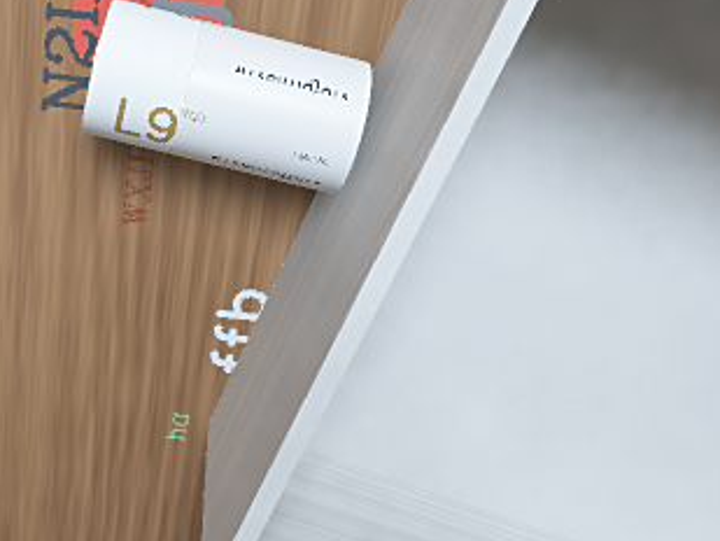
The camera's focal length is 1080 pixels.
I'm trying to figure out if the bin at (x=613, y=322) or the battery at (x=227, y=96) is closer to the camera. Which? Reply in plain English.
The nearer one is the battery.
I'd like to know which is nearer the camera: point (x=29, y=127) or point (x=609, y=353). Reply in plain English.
Point (x=29, y=127) is in front.
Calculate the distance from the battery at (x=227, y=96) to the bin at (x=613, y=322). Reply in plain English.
I get 10.4 centimetres.
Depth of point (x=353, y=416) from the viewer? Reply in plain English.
About 25.0 centimetres.
